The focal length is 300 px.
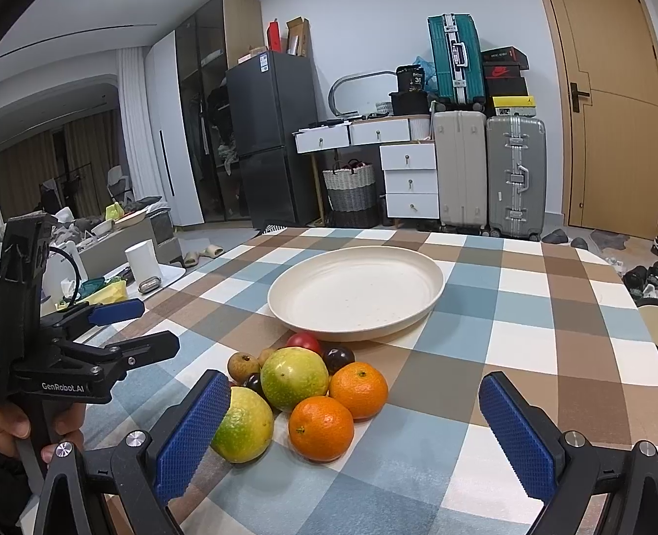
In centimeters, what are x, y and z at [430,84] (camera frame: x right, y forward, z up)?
(66.6, 171.8, 128.5)

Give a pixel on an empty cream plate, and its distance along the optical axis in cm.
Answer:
(356, 290), 40.0 cm

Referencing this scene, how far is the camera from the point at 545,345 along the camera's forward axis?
236 millimetres

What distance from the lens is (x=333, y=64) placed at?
227.3 cm

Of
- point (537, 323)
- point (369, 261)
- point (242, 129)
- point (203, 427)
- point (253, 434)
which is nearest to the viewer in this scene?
point (203, 427)

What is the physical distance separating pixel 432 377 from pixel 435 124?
1902 mm

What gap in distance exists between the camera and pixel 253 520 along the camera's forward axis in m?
0.141

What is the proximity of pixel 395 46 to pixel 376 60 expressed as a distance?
0.210 metres

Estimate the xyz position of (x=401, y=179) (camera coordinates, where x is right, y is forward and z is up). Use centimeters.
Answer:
(50.3, 203.4, 63.4)

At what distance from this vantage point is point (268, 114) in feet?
7.468

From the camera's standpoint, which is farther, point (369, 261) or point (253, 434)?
point (369, 261)

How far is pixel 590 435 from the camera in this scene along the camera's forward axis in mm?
133

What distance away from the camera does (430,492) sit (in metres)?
0.143

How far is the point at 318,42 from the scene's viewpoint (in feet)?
7.261

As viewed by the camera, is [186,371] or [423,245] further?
[423,245]

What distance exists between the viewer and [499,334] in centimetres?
26.8

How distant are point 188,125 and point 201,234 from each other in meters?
1.327

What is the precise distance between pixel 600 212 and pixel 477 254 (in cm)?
226.7
